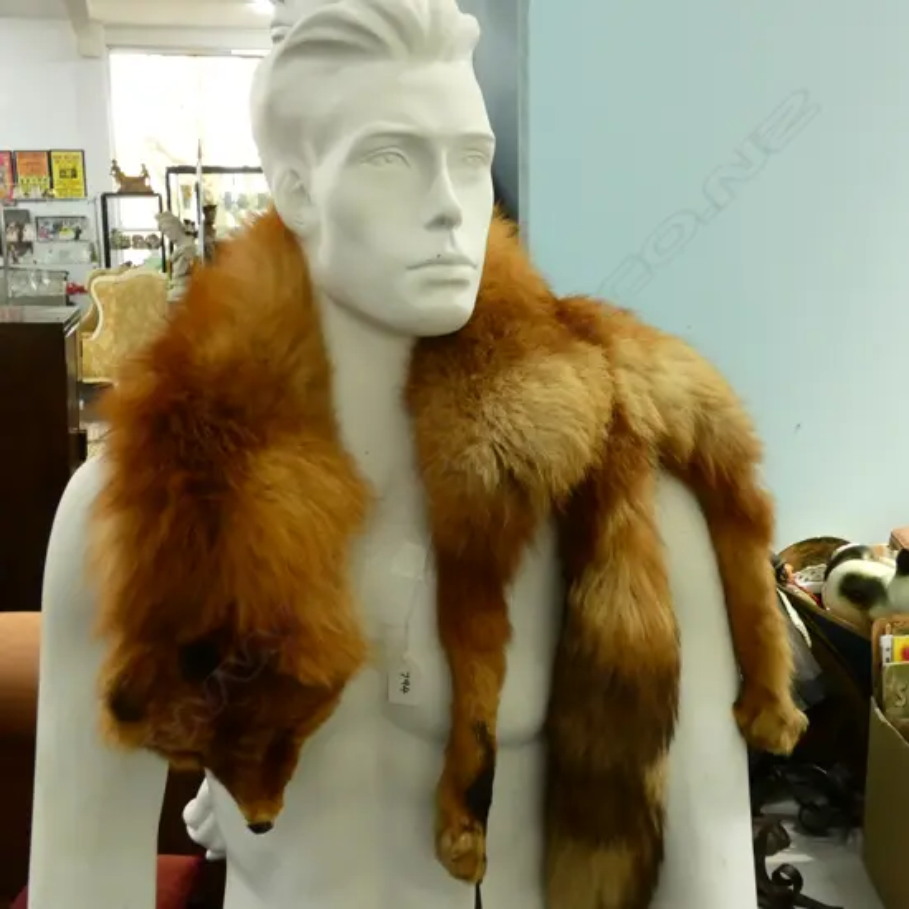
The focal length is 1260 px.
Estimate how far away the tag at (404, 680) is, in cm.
86.0
